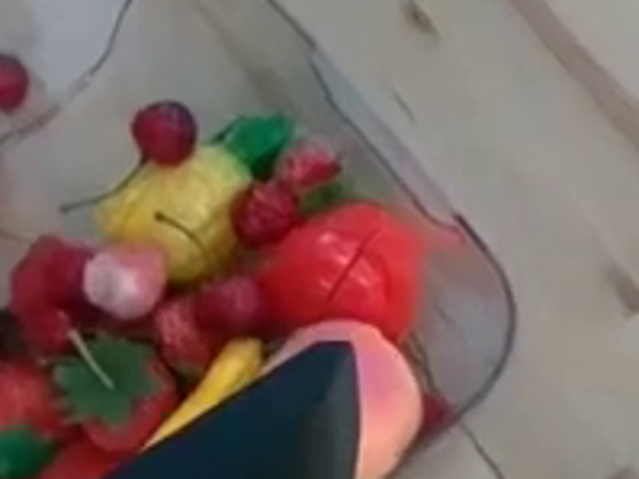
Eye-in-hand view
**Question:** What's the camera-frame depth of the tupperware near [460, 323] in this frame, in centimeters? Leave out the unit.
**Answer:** 40.9

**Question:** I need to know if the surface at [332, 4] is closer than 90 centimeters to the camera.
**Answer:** yes

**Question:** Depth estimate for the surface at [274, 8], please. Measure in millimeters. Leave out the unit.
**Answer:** 457

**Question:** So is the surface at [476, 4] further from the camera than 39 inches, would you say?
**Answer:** no

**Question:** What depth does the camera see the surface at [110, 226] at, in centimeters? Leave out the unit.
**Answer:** 39.7

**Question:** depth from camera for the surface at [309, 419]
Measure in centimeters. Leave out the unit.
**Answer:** 8.7

